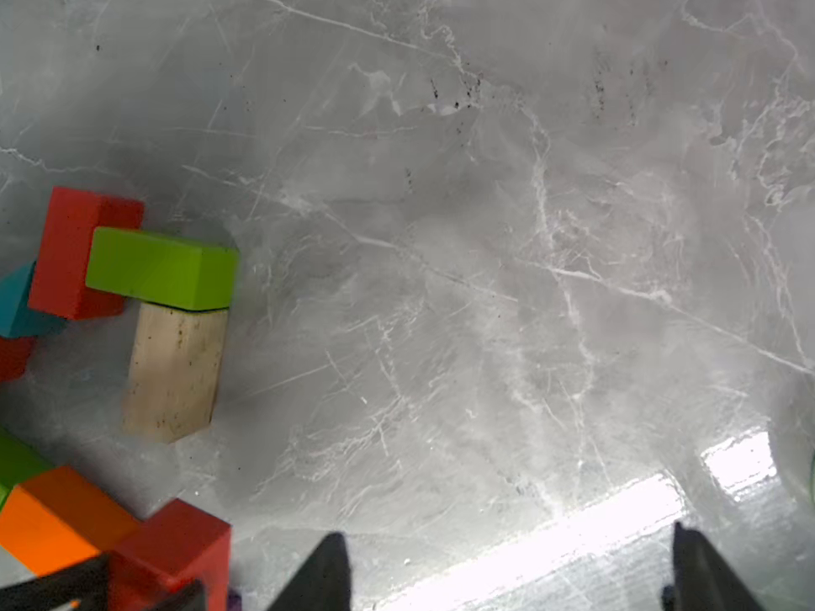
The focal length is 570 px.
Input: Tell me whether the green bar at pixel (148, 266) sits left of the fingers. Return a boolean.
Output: True
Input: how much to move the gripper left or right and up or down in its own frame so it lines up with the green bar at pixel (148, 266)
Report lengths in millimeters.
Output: 170 millimeters to the left; 46 millimeters down.
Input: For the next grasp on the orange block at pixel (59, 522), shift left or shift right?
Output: Left.
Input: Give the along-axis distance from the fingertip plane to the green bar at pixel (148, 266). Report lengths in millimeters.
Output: About 183 millimeters.
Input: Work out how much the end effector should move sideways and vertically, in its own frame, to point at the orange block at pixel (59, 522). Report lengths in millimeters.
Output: 217 millimeters to the left; 156 millimeters down.
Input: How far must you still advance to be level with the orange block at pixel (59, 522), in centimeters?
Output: About 13.2 centimeters.
